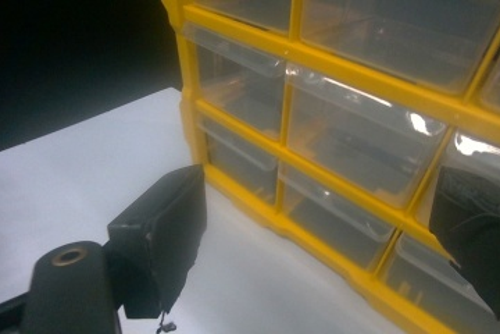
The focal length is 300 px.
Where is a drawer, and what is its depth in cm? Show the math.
Pixel: (365, 137)
Edge pixels: (292, 108), (425, 168)
Size in pixels = √((425 − 292)² + (168 − 108)²) = 146 px
True size ≈ 11.2 cm
Distance from the camera = focal length × true size ÷ size in pixels = 300 × 11.2 ÷ 146 = 23.0 cm
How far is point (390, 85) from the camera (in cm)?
18.3
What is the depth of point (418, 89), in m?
0.176
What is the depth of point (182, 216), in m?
0.077
